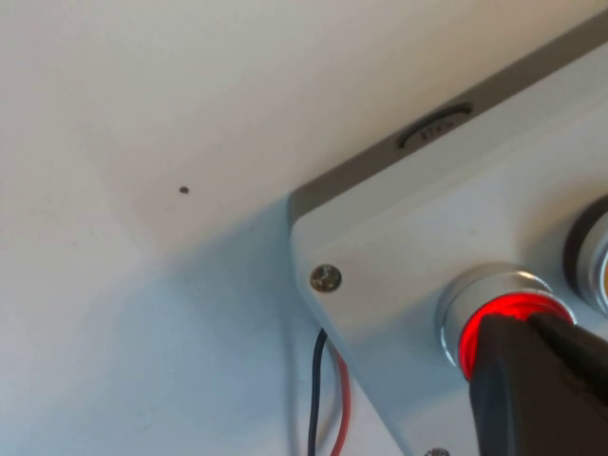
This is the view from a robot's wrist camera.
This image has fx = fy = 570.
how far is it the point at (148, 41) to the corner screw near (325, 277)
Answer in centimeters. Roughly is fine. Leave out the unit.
10
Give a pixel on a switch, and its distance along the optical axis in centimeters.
(518, 303), 12 cm
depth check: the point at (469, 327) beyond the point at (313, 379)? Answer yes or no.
no
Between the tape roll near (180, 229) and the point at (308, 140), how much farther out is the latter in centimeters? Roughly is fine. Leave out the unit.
not in the image
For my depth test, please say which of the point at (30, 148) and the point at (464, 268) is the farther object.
point at (30, 148)
